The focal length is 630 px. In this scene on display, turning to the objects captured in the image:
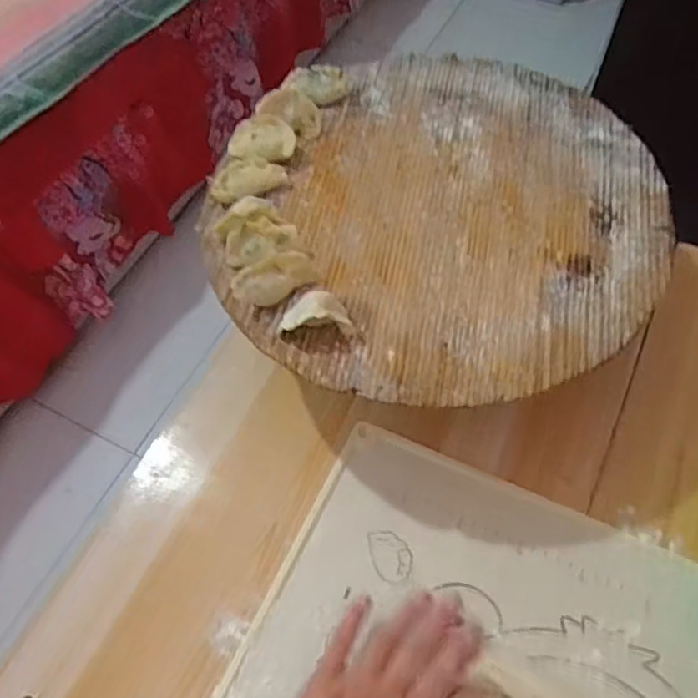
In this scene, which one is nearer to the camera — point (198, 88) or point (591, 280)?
point (591, 280)

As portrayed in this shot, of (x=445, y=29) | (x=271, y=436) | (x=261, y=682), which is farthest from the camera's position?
(x=445, y=29)

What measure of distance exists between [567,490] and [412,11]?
168.2 cm

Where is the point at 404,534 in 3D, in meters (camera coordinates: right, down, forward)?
(0.044, 0.146, 0.498)

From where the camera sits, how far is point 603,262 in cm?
46.8

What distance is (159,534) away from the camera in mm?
506

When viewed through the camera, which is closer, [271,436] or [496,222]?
[496,222]

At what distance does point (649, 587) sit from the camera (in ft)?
1.53

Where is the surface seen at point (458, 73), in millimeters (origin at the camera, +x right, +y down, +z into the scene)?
(101, -254, 586)

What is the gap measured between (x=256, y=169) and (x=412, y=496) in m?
0.29

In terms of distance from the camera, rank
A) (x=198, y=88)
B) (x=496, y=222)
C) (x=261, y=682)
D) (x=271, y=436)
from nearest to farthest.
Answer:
(x=261, y=682)
(x=496, y=222)
(x=271, y=436)
(x=198, y=88)

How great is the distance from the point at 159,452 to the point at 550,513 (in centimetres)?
32.3

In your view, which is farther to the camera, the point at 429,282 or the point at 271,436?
the point at 271,436

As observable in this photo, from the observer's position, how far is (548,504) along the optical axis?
50.0cm

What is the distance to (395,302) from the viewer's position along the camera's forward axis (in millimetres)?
460

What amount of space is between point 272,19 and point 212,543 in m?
1.16

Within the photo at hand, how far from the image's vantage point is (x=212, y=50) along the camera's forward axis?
1205mm

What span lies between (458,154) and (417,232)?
9.2 cm

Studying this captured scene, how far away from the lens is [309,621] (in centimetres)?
46.7

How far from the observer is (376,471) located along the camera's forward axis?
1.717 feet

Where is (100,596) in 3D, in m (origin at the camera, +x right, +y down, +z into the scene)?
(-0.189, 0.189, 0.484)

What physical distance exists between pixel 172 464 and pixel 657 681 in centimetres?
39.7

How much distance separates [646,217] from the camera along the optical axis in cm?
48.9
